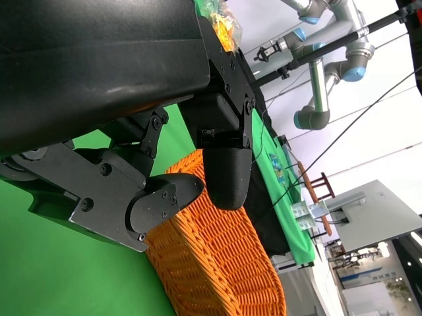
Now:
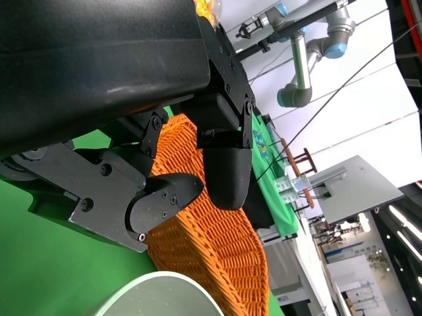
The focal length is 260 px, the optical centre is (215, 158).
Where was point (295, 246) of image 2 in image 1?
[311, 275]
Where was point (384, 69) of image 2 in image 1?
[404, 92]
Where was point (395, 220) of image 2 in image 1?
[417, 247]
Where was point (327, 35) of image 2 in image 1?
[345, 59]
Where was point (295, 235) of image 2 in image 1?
[312, 264]
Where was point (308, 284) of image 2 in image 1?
[324, 314]
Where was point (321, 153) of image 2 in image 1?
[339, 175]
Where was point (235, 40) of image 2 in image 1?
[253, 63]
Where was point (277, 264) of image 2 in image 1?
[292, 293]
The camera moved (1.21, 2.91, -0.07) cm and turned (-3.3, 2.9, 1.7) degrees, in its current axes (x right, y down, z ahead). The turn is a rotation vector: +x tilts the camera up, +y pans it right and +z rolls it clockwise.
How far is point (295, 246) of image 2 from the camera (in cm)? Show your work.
Same point in image 1: (311, 275)
Lens distortion: small
Corrected for the turn = (311, 275) rotated by (3.3, -2.9, -1.7) degrees = (297, 253)
Disparity in y = 253 - 246 = 7 px, too small to triangulate
Depth ≈ 102.1 cm
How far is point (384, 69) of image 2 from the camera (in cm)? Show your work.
Same point in image 1: (404, 92)
Lens distortion: small
Corrected for the turn = (404, 92) rotated by (3.3, -2.9, -1.7) degrees = (385, 73)
Disparity in y = 73 - 69 = 4 px, too small to triangulate
Depth ≈ 176.0 cm
